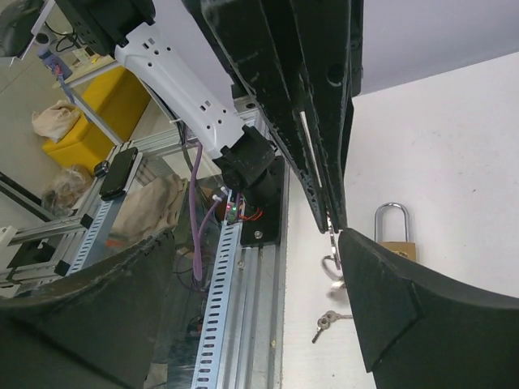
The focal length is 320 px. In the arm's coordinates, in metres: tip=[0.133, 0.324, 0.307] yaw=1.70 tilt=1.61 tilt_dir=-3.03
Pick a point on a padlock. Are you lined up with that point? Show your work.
Padlock: at (406, 249)
Going straight down, the gripper lands at: (359, 375)
Error right in the image ~ 0.090 m
Error up in the image ~ 0.133 m
Image right, in the arm's axes = (cos(yaw), sin(yaw)) = (cos(1.70), sin(1.70)) = (-0.129, 0.992)
Image up, in the arm's axes = (-sin(yaw), cos(yaw)) = (-0.992, -0.129)
Move = error right * image right + error up * image up = 0.090 * (-0.129, 0.992) + 0.133 * (-0.992, -0.129) = (-0.144, 0.072) m
Target = tip + move = (0.133, 0.324) + (-0.144, 0.072) = (-0.011, 0.396) m
Length of the move = sqrt((-0.144)**2 + 0.072**2) = 0.161 m
Lined up (within 0.02 m)? 0.161 >= 0.02, so no
